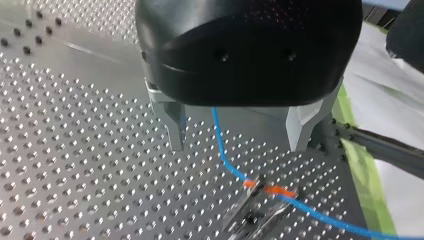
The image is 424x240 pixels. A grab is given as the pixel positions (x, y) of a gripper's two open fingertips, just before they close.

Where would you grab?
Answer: [[209, 149], [229, 148]]

